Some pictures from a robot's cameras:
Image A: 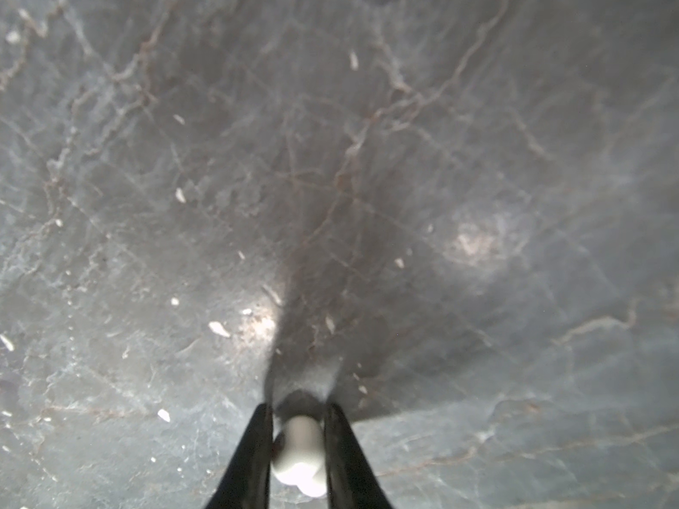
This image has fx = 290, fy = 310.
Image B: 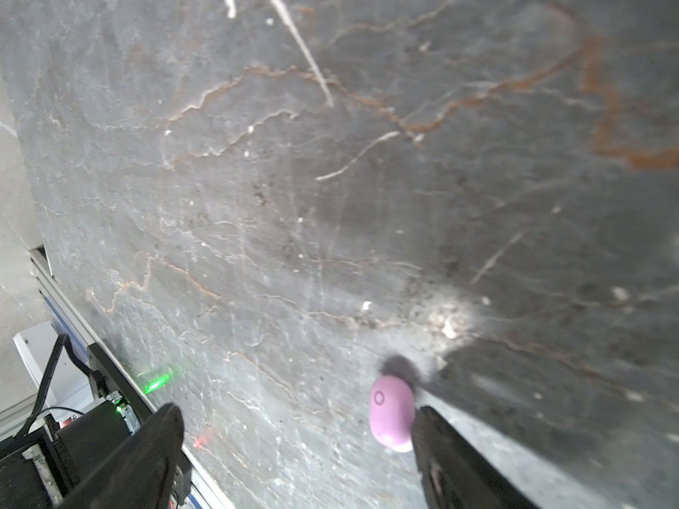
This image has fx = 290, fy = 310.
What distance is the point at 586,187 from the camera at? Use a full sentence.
Relative to the camera, the point at 586,187 sits at a depth of 7.5 cm.
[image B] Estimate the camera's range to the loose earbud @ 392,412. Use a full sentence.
The depth at the loose earbud @ 392,412 is 10.8 cm.
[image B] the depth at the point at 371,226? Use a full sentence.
The depth at the point at 371,226 is 10.3 cm.
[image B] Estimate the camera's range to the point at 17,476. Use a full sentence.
Seen from the camera, the point at 17,476 lies at a depth of 19.8 cm.
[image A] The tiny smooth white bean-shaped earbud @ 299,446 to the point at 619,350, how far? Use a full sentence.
The Euclidean distance from the tiny smooth white bean-shaped earbud @ 299,446 to the point at 619,350 measures 8.7 cm.
